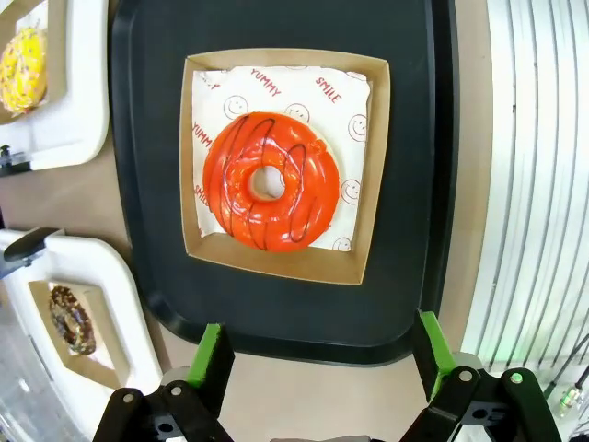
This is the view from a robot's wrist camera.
[request] Depth ordering question: the donut at (269, 181) in front of the tray at (276, 314) relative to the camera?
a: No
b: Yes
[reply] b
[request] Tell me the distance from the camera to the holder at (286, 263).
a: 50.1 cm
b: 105.2 cm
c: 220.8 cm
d: 23.8 cm
[reply] d
[request] Camera-wise, the surface at (162, 301) or the surface at (224, 421), which is closer?
a: the surface at (224, 421)
b: the surface at (162, 301)
[reply] b
[request] Tell me which of the surface at (205, 189) and the surface at (76, 232) sits nearer to the lens.
a: the surface at (76, 232)
b: the surface at (205, 189)
[reply] b
[request] How far does the camera sit from the surface at (348, 210)?
a: 7.3 cm
b: 10.7 cm
c: 23.0 cm
d: 15.7 cm
[reply] c
